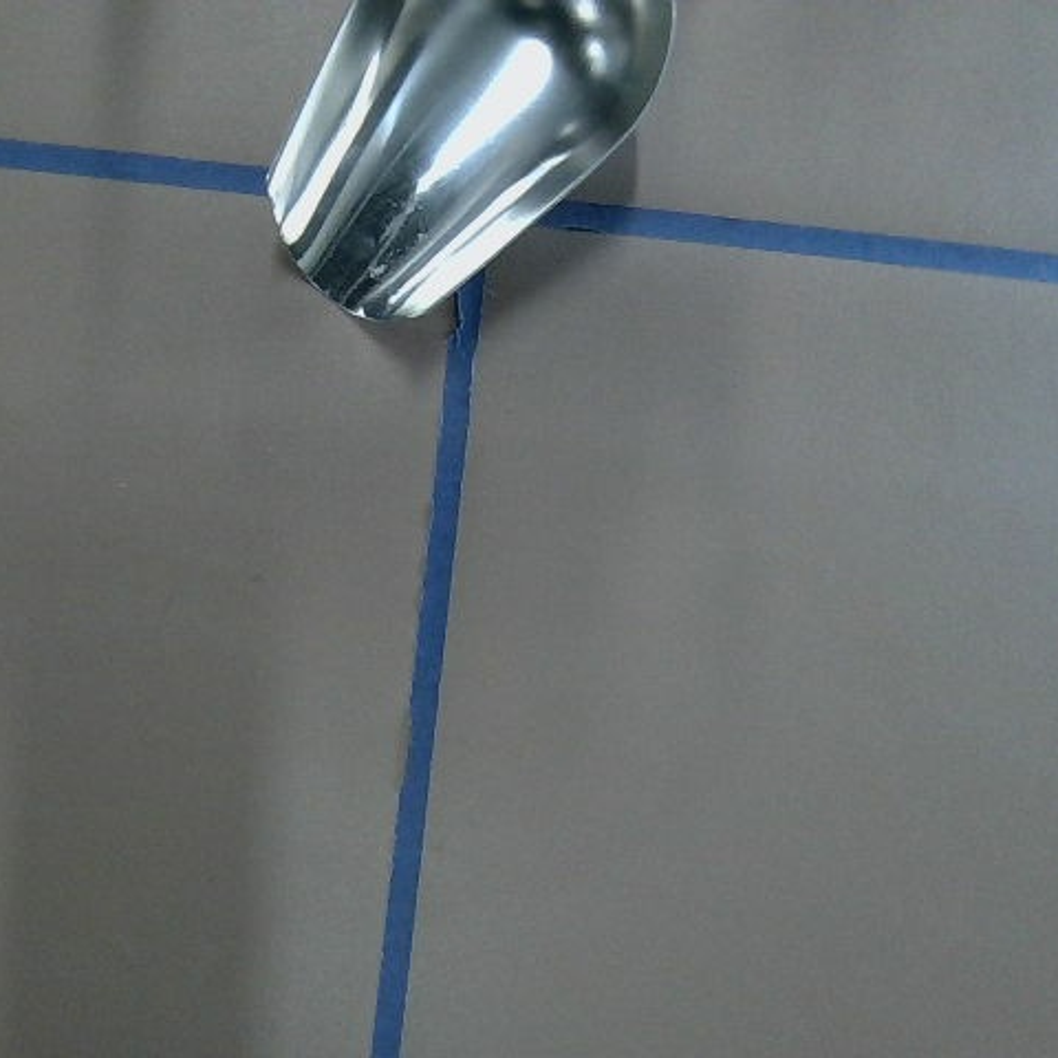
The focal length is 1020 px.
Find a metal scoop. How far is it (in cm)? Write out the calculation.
Position in the image: (452, 115)
Edges: (276, 159), (602, 159)
Size in the image = 602 - 276 = 326 px
Actual size ≈ 10.8 cm
Distance = focal length * actual size / size in the image = 1020 * 10.8 / 326 = 33.8 cm
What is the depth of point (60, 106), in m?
0.356
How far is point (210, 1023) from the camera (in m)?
0.361
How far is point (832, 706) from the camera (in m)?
0.361
